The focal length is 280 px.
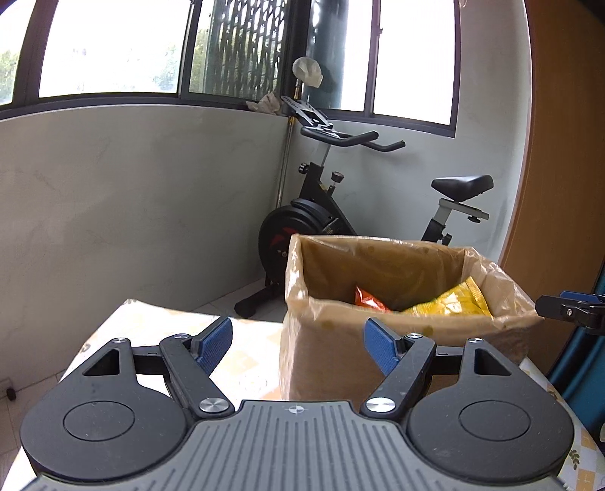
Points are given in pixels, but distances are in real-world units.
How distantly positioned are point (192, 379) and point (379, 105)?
164.7cm

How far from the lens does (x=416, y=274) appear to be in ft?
1.396

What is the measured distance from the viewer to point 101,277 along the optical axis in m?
0.926

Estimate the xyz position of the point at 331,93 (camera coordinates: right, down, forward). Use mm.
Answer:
(201, -977, 1520)

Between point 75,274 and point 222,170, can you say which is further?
point 222,170

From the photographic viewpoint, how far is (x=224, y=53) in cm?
126.6

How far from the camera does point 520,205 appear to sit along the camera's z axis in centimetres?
53.7

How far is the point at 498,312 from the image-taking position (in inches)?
12.25

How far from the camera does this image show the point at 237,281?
63.83 inches

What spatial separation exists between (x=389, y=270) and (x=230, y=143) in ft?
3.655

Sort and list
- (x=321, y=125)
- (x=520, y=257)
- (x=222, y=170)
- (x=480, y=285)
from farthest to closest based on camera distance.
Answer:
(x=222, y=170), (x=321, y=125), (x=520, y=257), (x=480, y=285)

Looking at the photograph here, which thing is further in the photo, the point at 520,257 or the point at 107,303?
the point at 107,303

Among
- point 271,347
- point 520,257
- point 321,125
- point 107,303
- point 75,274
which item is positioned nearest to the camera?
point 271,347

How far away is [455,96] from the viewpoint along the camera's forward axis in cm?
108.6

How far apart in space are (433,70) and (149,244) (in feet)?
5.331

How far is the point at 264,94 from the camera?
1548 millimetres

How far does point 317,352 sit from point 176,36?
1.438 meters

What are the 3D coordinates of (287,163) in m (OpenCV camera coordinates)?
(-0.065, -0.536, 1.616)

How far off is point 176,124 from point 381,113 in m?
1.066

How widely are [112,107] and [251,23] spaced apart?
1136mm

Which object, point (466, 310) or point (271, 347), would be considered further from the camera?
point (271, 347)

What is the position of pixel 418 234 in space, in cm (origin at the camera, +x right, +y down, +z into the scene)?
(58.4, -9.9, 129.1)

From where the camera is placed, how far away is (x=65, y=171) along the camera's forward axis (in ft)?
2.272
